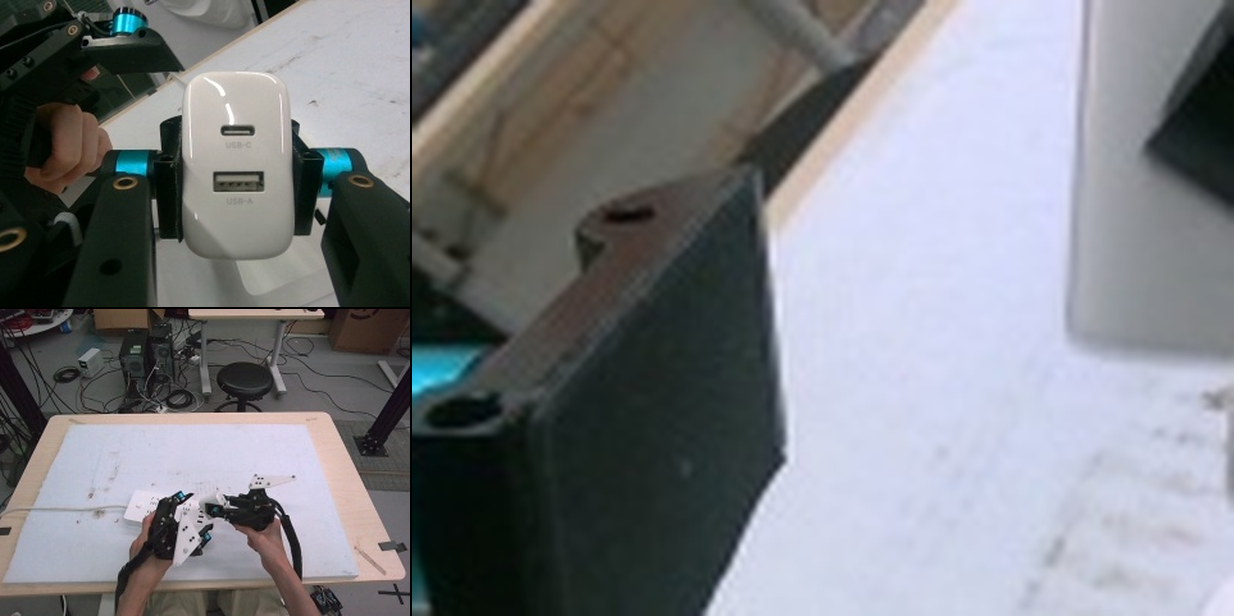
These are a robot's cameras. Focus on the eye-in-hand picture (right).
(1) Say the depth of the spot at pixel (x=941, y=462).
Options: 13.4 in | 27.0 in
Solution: 13.4 in
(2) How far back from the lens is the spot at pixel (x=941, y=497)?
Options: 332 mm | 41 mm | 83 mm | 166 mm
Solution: 332 mm
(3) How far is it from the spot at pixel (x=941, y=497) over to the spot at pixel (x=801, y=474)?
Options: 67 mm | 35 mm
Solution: 67 mm
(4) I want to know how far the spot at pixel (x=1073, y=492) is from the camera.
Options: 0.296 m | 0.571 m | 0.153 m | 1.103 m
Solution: 0.296 m
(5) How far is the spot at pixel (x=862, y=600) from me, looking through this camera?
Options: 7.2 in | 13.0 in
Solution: 13.0 in
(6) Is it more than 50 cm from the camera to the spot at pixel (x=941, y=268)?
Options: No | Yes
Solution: No
